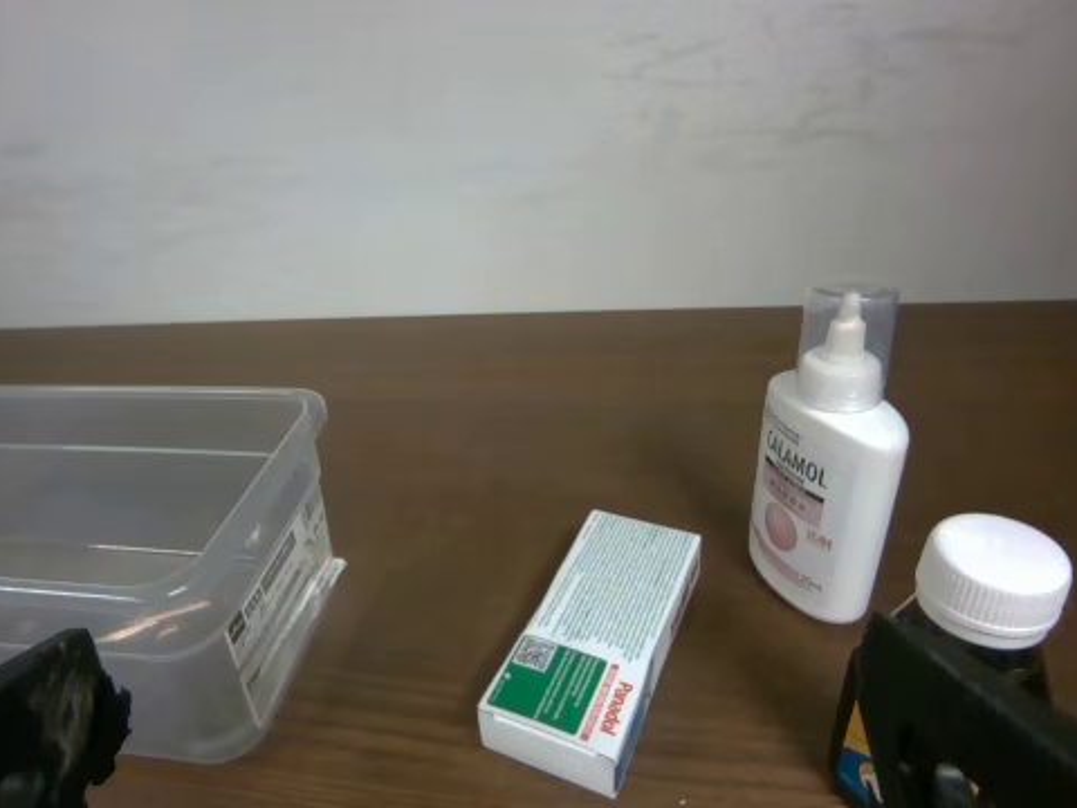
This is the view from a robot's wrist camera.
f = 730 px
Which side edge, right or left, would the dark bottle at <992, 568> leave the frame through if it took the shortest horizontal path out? Right
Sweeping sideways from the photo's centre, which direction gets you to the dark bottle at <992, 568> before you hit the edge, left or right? Right
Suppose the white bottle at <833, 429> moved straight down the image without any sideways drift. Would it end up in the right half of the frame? Yes
